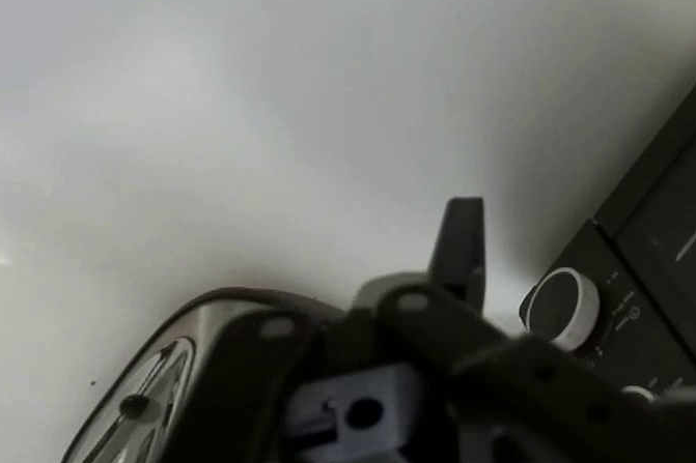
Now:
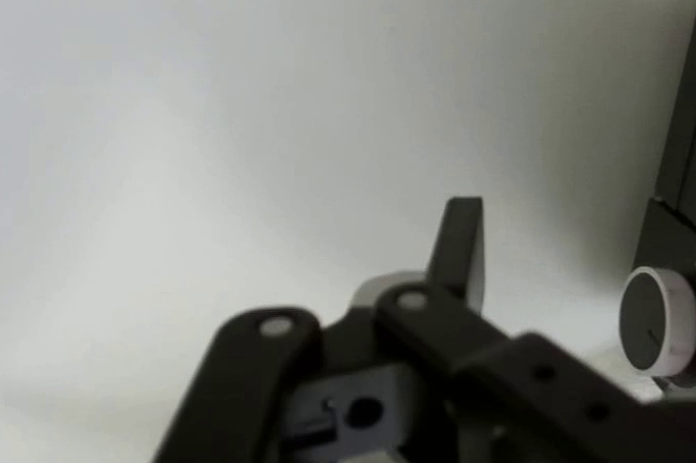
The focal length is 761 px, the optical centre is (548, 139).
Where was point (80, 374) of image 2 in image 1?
[86, 175]
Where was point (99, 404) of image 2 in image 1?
[89, 205]
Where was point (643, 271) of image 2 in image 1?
[567, 272]
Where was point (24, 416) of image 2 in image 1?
[23, 190]
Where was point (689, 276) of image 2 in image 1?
[599, 287]
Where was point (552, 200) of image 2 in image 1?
[514, 190]
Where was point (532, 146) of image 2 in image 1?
[518, 144]
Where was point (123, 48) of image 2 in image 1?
out of view
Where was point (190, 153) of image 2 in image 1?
[261, 42]
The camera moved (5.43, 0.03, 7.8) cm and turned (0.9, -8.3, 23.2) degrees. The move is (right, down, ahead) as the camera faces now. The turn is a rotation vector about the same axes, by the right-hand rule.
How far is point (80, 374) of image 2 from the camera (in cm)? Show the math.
In image 1: (86, 175)
Lens distortion: small
With the camera's turn undone = (86, 175) rotated by (-0.9, 8.3, -23.2) degrees = (271, 330)
Shift in x = 271 − 80 = 191 px
Pixels from centre = 271 − 548 = -277 px
Depth = (focal length × move right − pixels from centre × move ahead) ÷ shift = (761 × 5.43 − (-277) × 7.8) ÷ 191 = (4132.23 − (-2160.6)) ÷ 191 = 6292.83 ÷ 191 = 32.9 cm
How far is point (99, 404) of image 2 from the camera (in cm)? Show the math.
In image 1: (89, 205)
Lens distortion: small
With the camera's turn undone = (89, 205) rotated by (-0.9, 8.3, -23.2) degrees = (284, 355)
Shift in x = 284 − 99 = 185 px
Pixels from centre = 284 − 548 = -264 px
Depth = (focal length × move right − pixels from centre × move ahead) ÷ shift = (761 × 5.43 − (-264) × 7.8) ÷ 185 = (4132.23 − (-2059.2)) ÷ 185 = 6191.43 ÷ 185 = 33.5 cm
